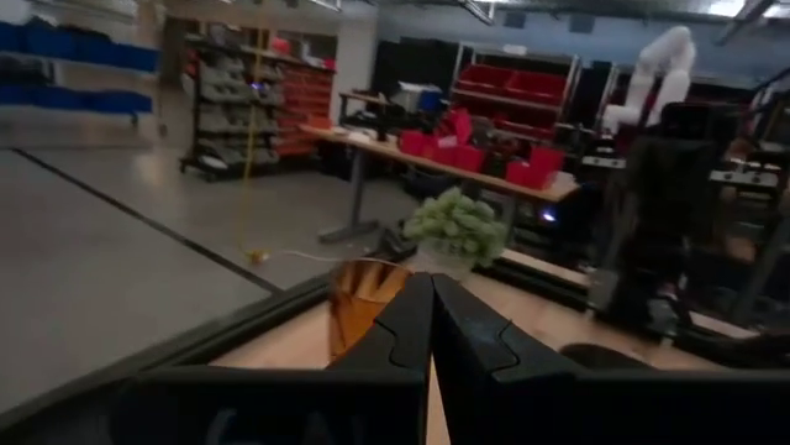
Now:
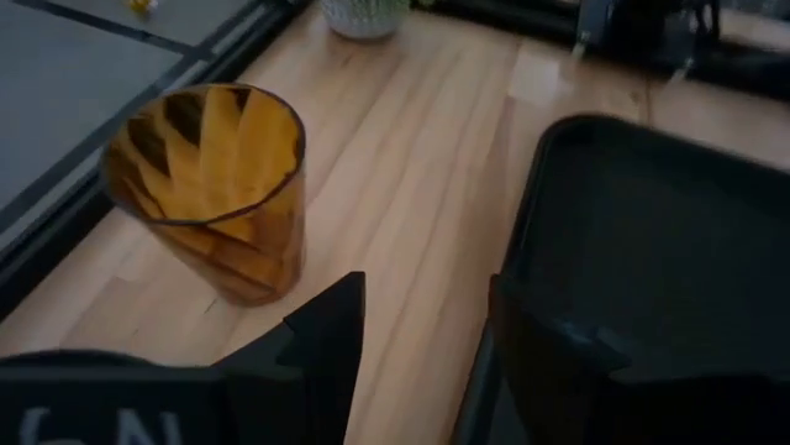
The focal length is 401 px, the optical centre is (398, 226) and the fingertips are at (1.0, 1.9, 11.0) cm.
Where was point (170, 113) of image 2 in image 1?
[357, 265]
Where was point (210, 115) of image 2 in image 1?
[371, 273]
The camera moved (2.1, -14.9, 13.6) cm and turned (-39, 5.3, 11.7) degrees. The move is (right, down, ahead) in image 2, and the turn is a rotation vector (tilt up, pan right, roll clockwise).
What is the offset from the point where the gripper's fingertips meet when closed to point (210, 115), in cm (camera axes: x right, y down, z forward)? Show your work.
Same point in image 1: (371, 273)
Lens distortion: small
With the camera's turn undone = (371, 273) rotated by (39, -5.3, -11.7) degrees = (304, -16)
Disparity in y = -16 - 115 = -131 px
Pixels from centre = -16 - 226 = -242 px
Depth = (focal length * move down - pixels from centre * move ahead) / disparity = (401 * (-14.9) - (-242) * 13.6) / (-131) = (-5974.9 - (-3291.2)) / (-131) = -2683.7 / (-131) = 20.5 cm
Right of the camera = (x - centre x) * depth / focal length = (210 - 398) * 20.5 / 401 = -9.6 cm
Down from the camera = (y - centre y) * depth / focal length = (115 - 226) * 20.5 / 401 = -5.7 cm
From the fingertips = (right, down, depth) - fingertips = (-9.6, -5.7, 20.5) - (1.0, 1.9, 11.0) = (-10.6, -7.6, 9.5) cm
Would the fingertips close on that exact spot? no
